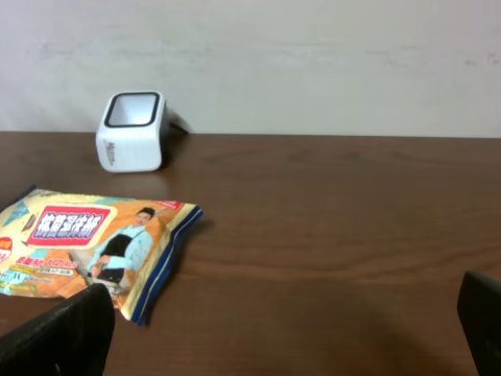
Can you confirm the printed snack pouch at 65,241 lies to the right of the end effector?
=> no
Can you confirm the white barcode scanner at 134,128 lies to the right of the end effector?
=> no
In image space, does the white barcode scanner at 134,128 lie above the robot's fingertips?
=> yes
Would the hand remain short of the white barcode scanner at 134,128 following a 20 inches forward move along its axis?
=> no
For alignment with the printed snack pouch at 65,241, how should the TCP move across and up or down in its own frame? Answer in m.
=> left by 0.20 meters / down by 0.10 meters
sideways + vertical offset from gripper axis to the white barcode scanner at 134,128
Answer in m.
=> left by 0.20 meters / down by 0.05 meters
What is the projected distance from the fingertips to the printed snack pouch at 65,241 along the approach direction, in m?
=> ~0.19 meters
